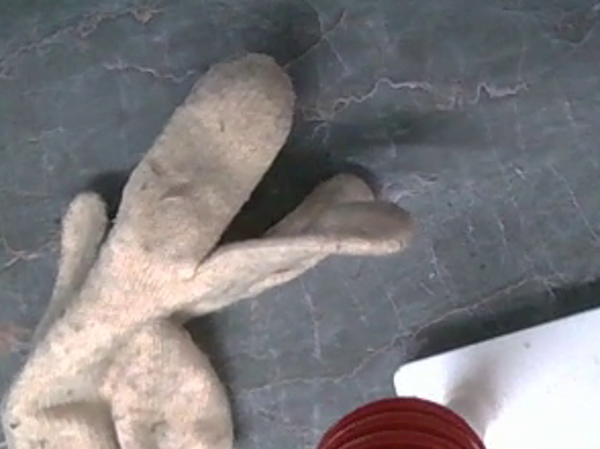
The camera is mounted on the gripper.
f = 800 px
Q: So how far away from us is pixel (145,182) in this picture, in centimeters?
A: Roughly 23.3 cm from the viewpoint.
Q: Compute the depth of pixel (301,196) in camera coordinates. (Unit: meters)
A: It's roughly 0.276 m from the lens.
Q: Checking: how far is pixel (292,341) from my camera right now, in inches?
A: Depth: 10.6 in.
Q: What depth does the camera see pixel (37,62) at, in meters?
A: Somewhere near 0.308 m.
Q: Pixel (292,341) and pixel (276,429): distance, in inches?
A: 1.2 in
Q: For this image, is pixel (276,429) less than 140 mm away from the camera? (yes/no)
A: no
